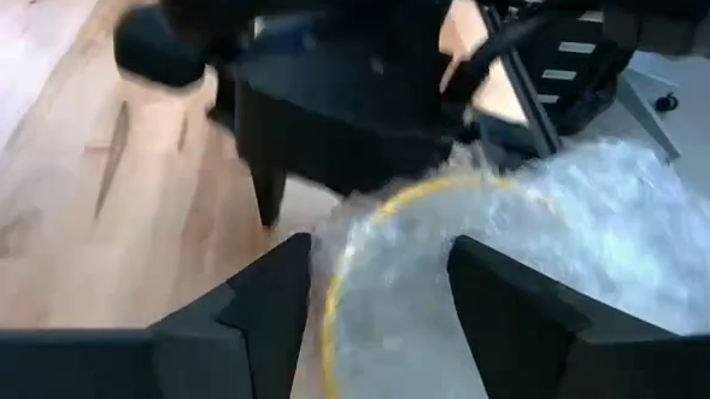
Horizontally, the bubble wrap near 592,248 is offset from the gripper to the right.
